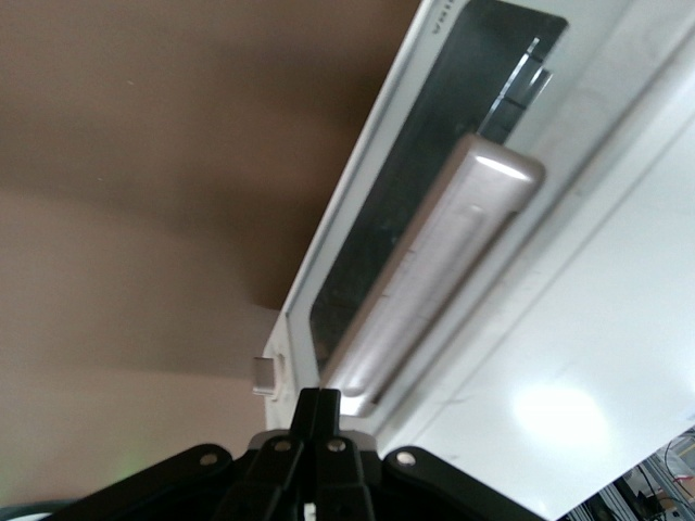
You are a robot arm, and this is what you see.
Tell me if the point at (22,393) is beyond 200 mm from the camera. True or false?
true

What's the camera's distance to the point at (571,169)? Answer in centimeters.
about 12.2 cm

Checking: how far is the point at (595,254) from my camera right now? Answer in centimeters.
about 13.3 cm

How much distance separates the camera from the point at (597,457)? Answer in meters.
about 0.250 m

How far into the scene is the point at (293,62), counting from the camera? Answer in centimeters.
about 26.9 cm

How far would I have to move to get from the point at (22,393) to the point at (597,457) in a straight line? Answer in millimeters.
about 481 mm

